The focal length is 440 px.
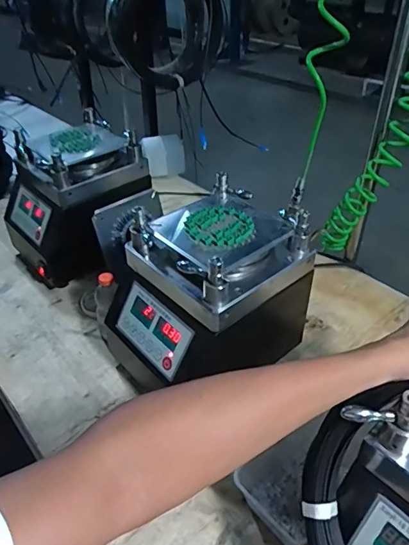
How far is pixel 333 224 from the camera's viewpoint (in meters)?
0.979

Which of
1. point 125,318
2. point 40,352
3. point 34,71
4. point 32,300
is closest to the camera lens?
point 125,318

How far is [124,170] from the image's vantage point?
0.941m

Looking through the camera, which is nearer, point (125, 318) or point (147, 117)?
point (125, 318)

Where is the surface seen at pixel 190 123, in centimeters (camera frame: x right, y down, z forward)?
(-6.1, -66.4, 194.5)

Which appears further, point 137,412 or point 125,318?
point 125,318

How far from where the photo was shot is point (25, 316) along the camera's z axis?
91.6 centimetres

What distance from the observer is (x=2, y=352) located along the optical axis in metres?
0.838

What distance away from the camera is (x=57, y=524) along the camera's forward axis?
0.793 feet

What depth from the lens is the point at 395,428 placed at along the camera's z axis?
0.404m

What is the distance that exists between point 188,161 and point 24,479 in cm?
183.4

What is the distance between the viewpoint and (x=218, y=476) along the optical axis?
31.3 centimetres

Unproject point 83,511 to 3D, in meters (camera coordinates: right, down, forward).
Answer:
(-0.070, 0.137, 0.251)

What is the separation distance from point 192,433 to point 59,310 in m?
0.706

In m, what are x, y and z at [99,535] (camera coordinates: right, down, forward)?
(-0.063, 0.157, 0.262)

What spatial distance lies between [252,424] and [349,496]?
22.7 centimetres

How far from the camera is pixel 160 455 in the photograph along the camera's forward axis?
0.289 metres

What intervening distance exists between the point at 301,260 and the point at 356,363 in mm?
321

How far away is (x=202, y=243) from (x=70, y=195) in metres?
0.376

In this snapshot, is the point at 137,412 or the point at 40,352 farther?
the point at 40,352

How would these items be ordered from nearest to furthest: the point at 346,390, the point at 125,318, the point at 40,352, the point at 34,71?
the point at 346,390 < the point at 125,318 < the point at 40,352 < the point at 34,71

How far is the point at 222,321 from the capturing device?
58.5 centimetres

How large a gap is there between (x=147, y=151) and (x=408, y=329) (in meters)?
1.195
